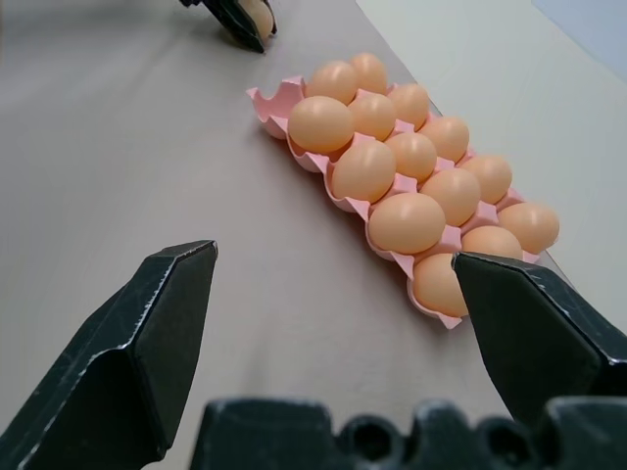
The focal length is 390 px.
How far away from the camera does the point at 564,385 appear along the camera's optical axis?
64 millimetres

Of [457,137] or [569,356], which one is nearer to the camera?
[569,356]

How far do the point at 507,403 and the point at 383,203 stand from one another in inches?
6.70

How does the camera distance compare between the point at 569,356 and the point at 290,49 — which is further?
the point at 290,49

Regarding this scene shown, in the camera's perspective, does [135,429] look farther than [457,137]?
No

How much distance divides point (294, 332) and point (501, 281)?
14.9 centimetres

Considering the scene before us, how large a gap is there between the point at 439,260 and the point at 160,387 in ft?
0.639

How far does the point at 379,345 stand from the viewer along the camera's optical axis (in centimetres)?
22.5

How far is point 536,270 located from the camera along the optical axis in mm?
75

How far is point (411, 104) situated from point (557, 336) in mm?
284

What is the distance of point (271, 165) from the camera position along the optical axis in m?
0.296

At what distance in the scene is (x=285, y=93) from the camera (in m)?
0.312

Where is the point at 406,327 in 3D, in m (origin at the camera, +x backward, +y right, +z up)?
(-0.237, 0.059, -0.057)

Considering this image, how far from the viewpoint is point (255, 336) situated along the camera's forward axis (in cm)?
20.8

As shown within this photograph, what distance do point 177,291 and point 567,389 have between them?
6.9 centimetres

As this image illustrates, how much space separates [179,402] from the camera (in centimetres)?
7.3

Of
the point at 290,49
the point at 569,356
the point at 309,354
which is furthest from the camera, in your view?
the point at 290,49

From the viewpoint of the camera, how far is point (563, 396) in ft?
0.208

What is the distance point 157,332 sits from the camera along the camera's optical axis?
64 millimetres

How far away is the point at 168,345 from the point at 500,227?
0.242 metres

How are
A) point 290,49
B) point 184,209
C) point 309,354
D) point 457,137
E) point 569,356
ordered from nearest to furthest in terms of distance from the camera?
point 569,356 → point 309,354 → point 184,209 → point 457,137 → point 290,49

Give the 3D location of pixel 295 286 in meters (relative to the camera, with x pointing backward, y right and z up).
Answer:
(-0.234, -0.008, -0.032)

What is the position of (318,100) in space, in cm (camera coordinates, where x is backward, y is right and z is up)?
(-27.0, 0.7, 9.4)
